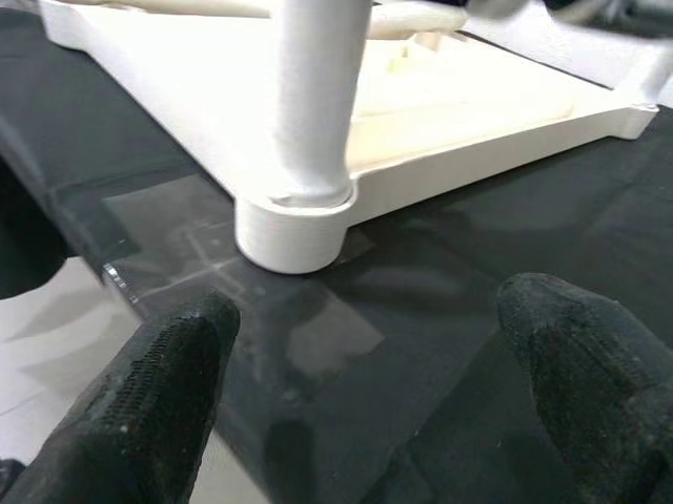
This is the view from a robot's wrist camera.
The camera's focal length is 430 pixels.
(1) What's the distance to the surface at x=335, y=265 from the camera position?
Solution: 21.2cm
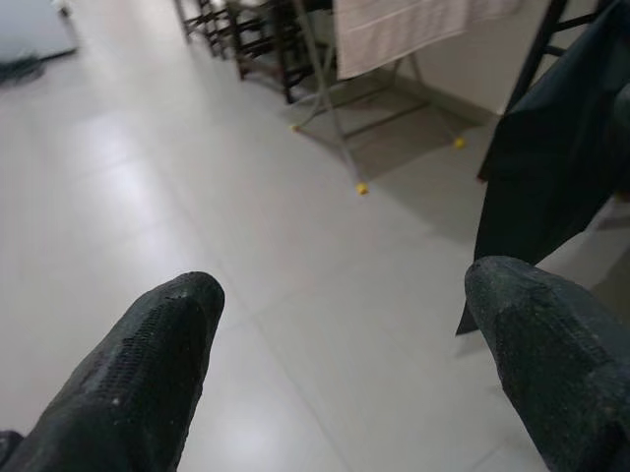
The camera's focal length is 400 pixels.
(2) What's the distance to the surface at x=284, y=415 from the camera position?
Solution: 81.1cm
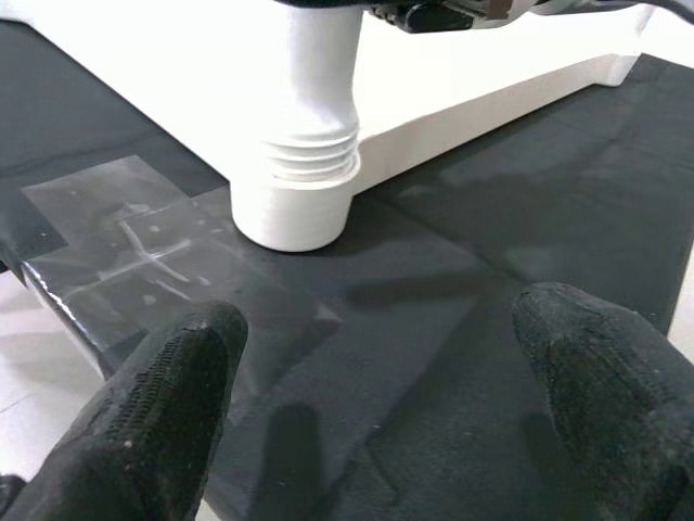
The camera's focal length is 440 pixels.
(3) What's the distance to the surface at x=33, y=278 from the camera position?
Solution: 16.4cm
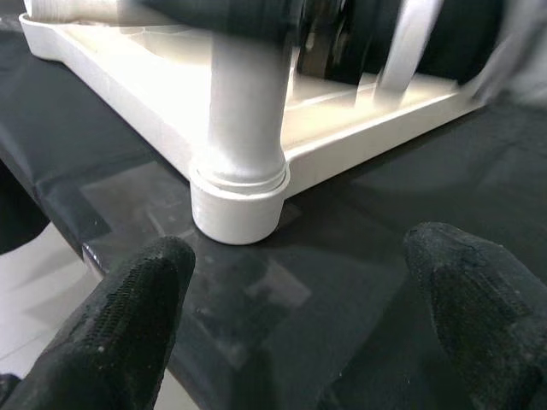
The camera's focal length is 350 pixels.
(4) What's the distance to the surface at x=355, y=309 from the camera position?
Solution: 17.6cm
